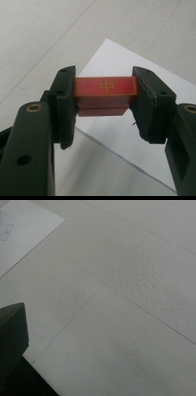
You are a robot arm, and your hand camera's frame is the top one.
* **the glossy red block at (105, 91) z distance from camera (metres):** 0.099
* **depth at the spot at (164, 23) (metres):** 0.222
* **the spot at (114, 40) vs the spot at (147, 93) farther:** spot at (114, 40)
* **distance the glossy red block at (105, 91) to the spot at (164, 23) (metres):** 0.171
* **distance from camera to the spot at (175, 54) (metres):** 0.205
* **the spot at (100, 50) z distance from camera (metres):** 0.198
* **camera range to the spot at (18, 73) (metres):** 0.180
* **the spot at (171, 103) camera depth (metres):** 0.083
